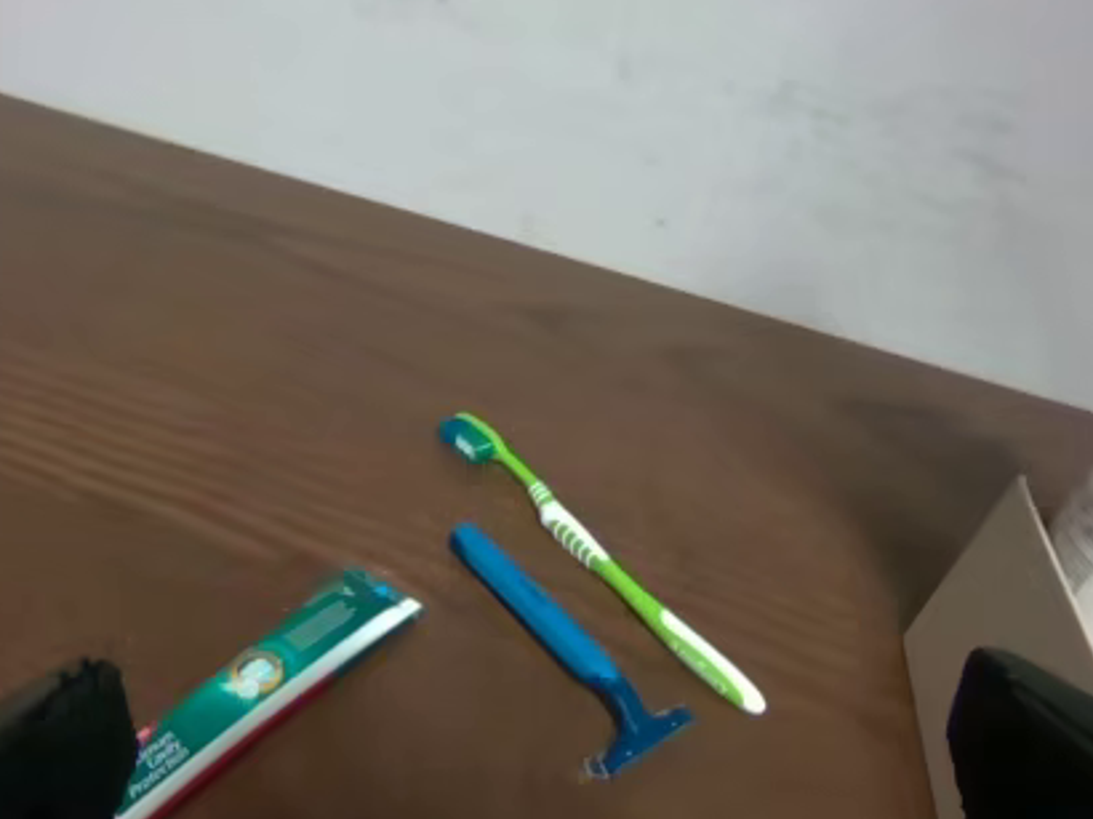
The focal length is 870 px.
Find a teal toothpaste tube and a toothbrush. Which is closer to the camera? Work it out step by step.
Teal toothpaste tube: pixel (358, 612), depth ≈ 29.6 cm
Toothbrush: pixel (465, 430), depth ≈ 40.0 cm
Compare the depths: 29.6 < 40.0
Answer: teal toothpaste tube
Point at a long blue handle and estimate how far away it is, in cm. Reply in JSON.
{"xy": [494, 566], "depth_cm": 33.0}
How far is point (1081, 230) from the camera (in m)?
0.554
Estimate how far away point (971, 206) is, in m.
0.557
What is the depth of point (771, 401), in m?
0.515
